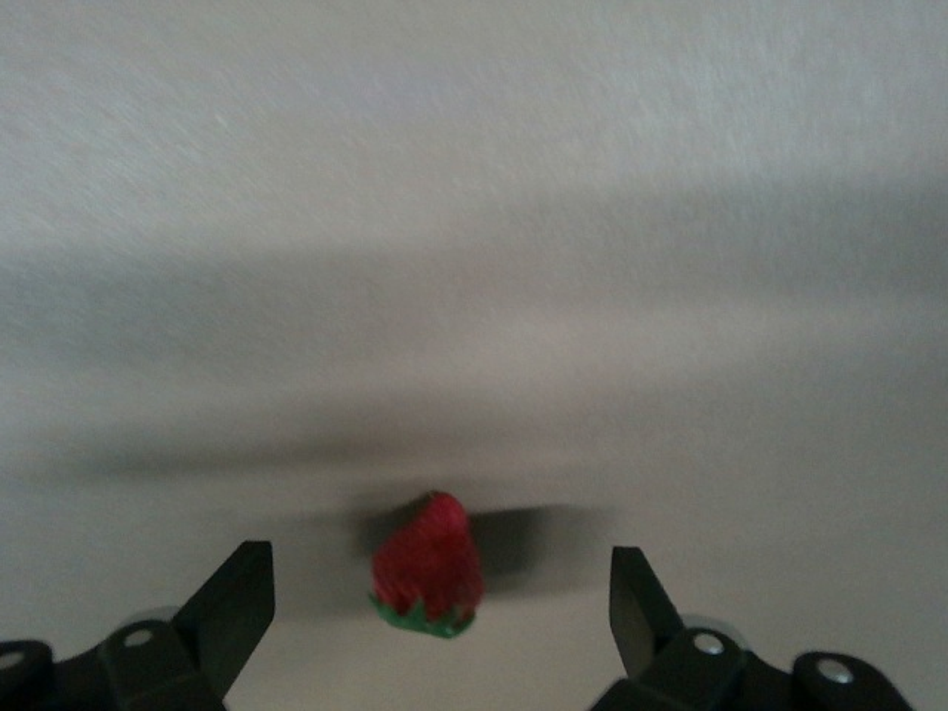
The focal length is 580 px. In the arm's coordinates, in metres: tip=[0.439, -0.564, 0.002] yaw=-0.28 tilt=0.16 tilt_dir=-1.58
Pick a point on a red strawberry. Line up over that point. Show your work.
Red strawberry: at (425, 569)
Spot straight below the gripper: (442, 578)
Gap right in the image: about -0.004 m
Gap up in the image: about 0.010 m
Image right, in the arm's axes = (cos(yaw), sin(yaw)) = (cos(-0.28), sin(-0.28)) = (0.961, -0.276)
Image up, in the arm's axes = (-sin(yaw), cos(yaw)) = (0.276, 0.961)
Move = gap right * image right + gap up * image up = -0.004 * (0.961, -0.276) + 0.010 * (0.276, 0.961) = (-0.001, 0.011) m
New position = tip + move = (0.439, -0.564) + (-0.001, 0.011) = (0.438, -0.553) m
Distance to move = sqrt((-0.001)^2 + 0.011^2) = 0.011 m
Already lined up (within 0.02 m)? 0.011 < 0.02, so yes
